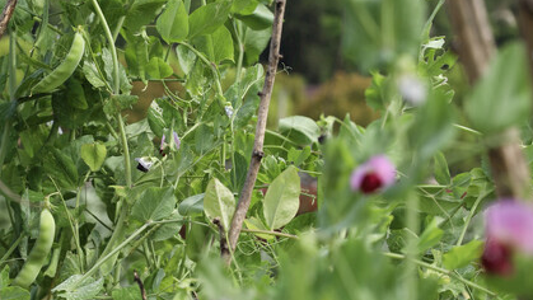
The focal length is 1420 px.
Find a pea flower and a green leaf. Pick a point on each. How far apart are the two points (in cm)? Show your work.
Pea flower: at (512, 235), depth ≈ 69.4 cm
Green leaf: at (501, 93), depth ≈ 72.3 cm
Gap in the image plane ≈ 7.2 cm
Depth gap = 72.3 - 69.4 = 2.9 cm
Distance = sqrt(gap in the image plane^2 + depth gap^2) = sqrt(7.2^2 + 2.9^2) = 7.8 cm
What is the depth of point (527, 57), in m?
0.727
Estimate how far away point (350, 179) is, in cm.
80.1
